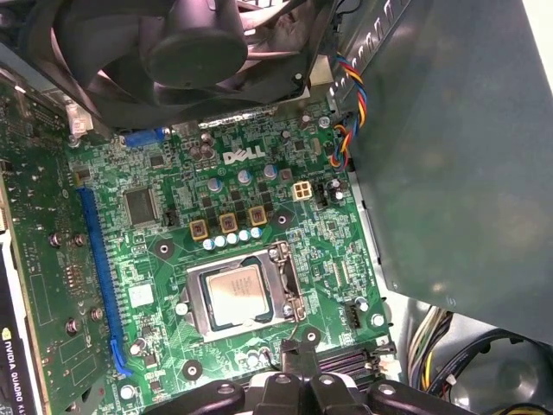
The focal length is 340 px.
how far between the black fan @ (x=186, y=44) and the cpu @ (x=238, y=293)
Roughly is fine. I'd say 142 mm.
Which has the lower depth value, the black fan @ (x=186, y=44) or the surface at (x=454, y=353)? the black fan @ (x=186, y=44)
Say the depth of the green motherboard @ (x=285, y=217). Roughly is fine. About 219 mm.
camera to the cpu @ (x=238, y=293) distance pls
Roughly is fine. Depth: 206 mm.
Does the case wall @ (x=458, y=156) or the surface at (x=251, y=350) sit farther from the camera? The surface at (x=251, y=350), I'd say.
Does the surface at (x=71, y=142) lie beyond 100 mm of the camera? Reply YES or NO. YES
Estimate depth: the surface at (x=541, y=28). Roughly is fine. That's 86 mm.
